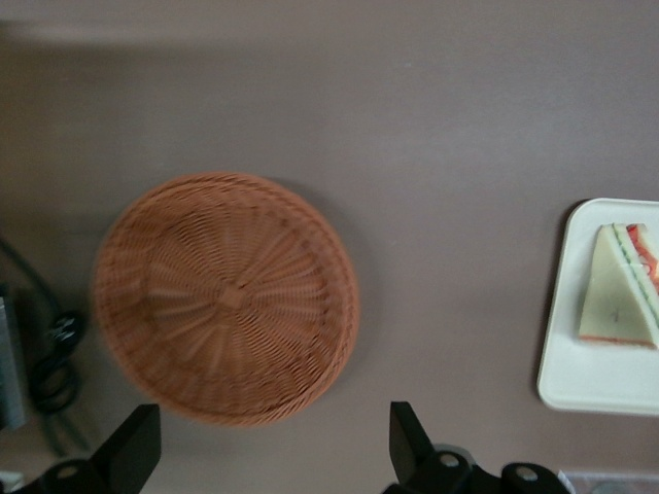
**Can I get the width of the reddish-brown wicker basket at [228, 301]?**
28.3 centimeters.

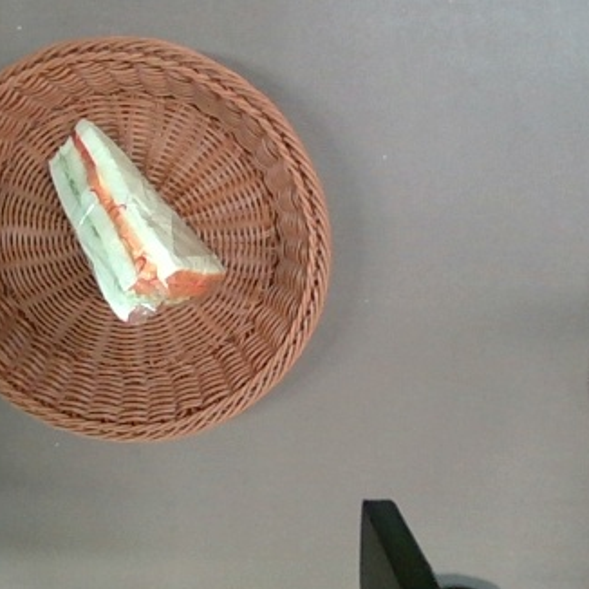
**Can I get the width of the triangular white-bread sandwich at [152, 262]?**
6.4 centimeters.

